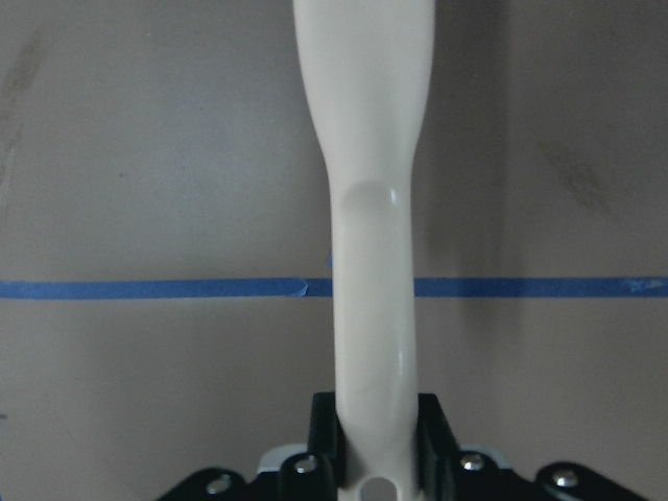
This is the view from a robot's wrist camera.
point column 219, row 154 vs point column 340, row 41 nearer camera:
Point column 340, row 41.
depth to point column 547, row 163:
21.0cm.
distance camera to point column 77, row 80:
22.6cm.
point column 451, row 412 camera range:
25.9cm.
point column 160, row 154 camera range:
23.4cm.
